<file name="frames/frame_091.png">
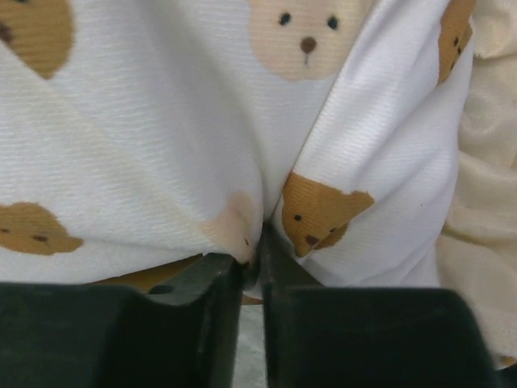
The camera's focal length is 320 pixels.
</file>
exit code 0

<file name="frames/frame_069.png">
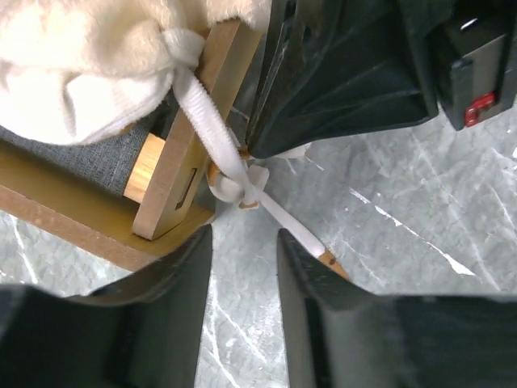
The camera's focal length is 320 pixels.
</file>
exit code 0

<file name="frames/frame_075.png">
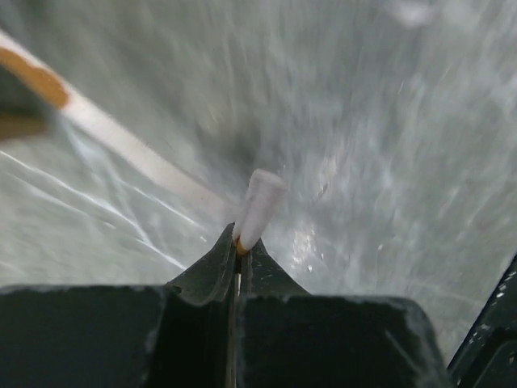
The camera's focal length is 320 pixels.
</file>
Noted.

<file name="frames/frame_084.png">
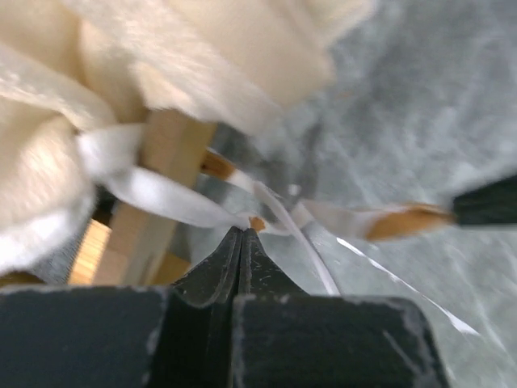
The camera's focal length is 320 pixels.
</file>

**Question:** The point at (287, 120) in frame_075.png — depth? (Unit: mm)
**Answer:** ~170 mm

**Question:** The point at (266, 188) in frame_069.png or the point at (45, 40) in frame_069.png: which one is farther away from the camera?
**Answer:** the point at (266, 188) in frame_069.png

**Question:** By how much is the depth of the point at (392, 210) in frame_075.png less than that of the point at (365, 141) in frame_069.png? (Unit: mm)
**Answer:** 33 mm

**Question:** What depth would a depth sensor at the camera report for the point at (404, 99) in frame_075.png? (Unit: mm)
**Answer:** ~165 mm

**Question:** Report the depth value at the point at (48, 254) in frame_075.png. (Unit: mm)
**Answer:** ~200 mm

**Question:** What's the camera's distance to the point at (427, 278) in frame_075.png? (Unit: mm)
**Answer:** ~198 mm

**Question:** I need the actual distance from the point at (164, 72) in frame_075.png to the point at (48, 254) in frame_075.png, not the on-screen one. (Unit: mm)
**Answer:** ~137 mm

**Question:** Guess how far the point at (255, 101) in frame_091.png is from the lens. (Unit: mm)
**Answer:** ~98 mm

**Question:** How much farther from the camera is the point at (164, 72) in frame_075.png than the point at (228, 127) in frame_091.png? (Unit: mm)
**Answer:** 66 mm

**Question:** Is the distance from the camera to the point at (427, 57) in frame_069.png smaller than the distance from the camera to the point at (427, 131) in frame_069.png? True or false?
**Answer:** true

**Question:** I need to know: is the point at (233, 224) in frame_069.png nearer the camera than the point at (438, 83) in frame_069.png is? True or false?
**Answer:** false

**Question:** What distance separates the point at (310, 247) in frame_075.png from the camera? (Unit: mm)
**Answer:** ~193 mm

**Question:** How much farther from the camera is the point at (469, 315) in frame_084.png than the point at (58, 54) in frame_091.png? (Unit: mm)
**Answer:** 131 mm

